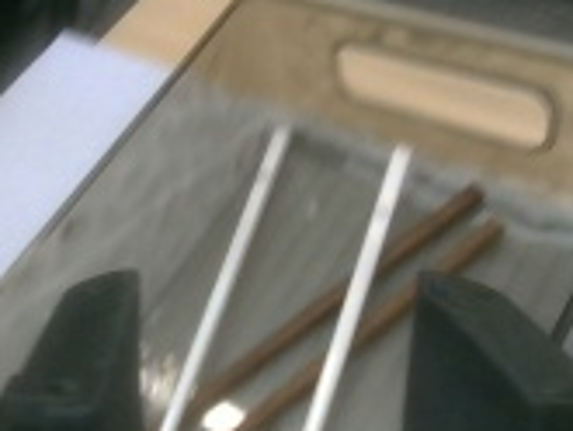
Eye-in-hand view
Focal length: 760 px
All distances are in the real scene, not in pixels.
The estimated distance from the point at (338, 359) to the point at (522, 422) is 0.19 m.
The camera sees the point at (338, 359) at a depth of 0.26 m.
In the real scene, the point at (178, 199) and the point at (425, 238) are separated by 0.10 m, point to point.
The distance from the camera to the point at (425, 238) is 0.29 m.
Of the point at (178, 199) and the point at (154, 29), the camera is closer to the point at (178, 199).
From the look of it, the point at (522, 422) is 0.07 m from the camera.
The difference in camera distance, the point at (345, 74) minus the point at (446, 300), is 0.21 m.
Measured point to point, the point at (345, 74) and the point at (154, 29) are 0.18 m apart.
